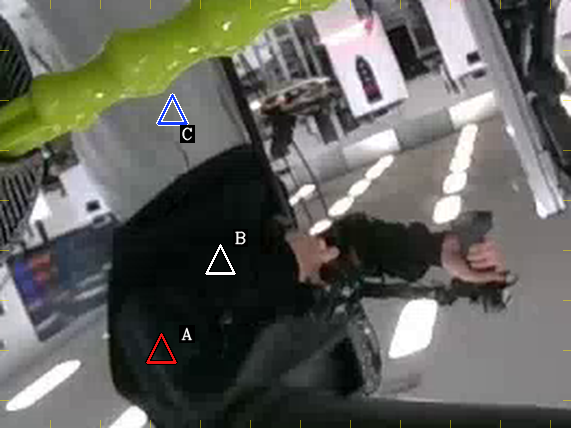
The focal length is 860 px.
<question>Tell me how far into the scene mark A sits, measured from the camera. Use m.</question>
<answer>1.52</answer>
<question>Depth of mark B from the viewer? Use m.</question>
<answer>1.55</answer>
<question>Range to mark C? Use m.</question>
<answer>1.55</answer>
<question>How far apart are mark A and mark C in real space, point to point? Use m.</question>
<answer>0.42</answer>
